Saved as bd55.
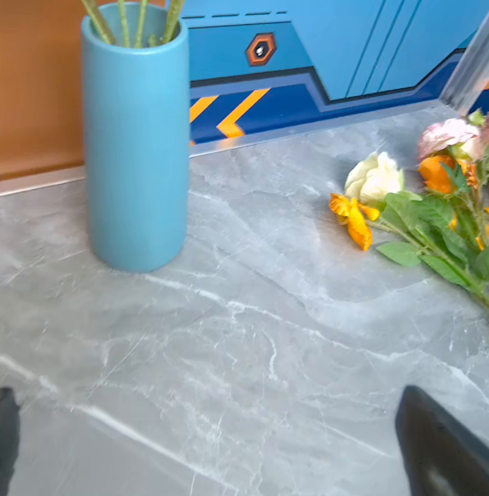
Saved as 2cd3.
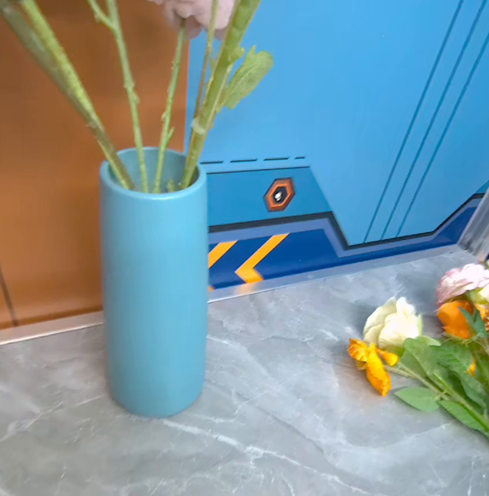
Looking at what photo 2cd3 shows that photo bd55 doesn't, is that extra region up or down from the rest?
up

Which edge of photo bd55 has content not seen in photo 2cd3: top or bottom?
bottom

